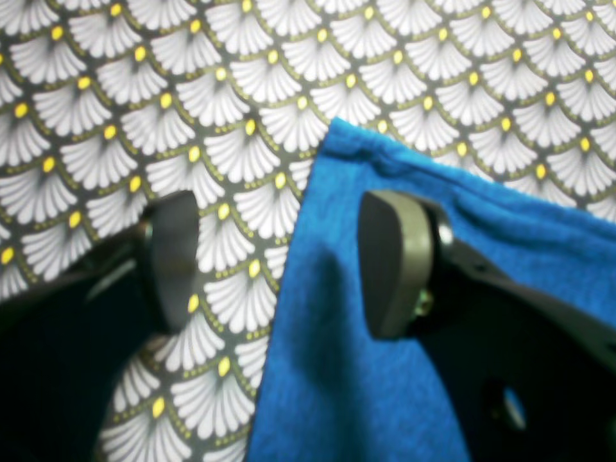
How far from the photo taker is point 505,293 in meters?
0.067

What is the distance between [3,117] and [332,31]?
158 millimetres

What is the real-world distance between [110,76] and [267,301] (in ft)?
0.410

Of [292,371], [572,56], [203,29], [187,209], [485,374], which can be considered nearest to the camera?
[485,374]

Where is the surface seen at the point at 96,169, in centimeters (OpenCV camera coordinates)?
(-9.1, -2.6, 14.3)

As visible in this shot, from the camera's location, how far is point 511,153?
175mm

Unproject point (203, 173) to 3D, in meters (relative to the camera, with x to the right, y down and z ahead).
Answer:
(-0.046, -0.025, 0.150)

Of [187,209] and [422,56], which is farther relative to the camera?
[422,56]

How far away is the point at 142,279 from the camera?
0.264 feet

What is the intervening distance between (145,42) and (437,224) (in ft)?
0.515

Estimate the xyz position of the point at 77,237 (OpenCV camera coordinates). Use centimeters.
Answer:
(-9.5, 0.3, 13.6)

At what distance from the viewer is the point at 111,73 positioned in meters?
0.154

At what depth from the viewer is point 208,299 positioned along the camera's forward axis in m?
0.140

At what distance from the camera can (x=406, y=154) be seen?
0.159 m

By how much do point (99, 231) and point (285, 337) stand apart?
0.088m

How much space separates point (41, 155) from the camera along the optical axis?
0.141 meters

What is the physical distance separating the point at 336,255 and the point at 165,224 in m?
0.081

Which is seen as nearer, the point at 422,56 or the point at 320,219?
the point at 320,219

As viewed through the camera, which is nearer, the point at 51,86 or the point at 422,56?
the point at 51,86

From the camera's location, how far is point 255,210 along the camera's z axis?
15.1cm

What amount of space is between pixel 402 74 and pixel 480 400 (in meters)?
0.153

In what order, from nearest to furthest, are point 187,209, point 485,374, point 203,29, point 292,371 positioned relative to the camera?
1. point 485,374
2. point 187,209
3. point 292,371
4. point 203,29

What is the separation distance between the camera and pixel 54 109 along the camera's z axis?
0.147 m
